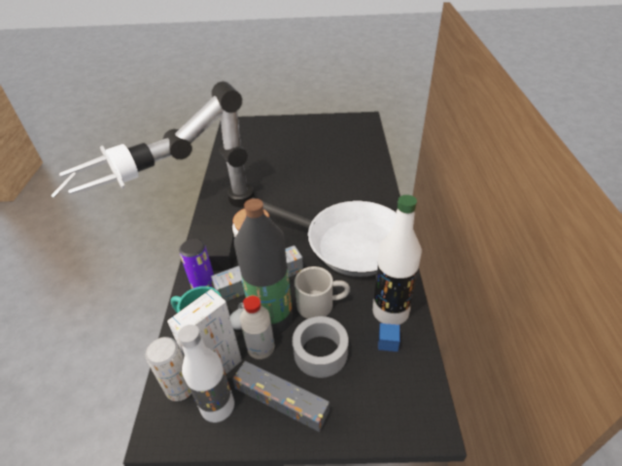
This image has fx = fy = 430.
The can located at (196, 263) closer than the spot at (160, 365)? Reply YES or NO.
NO
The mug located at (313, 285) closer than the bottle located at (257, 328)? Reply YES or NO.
NO
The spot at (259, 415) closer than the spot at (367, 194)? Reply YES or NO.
YES
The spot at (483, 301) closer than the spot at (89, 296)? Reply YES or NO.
YES
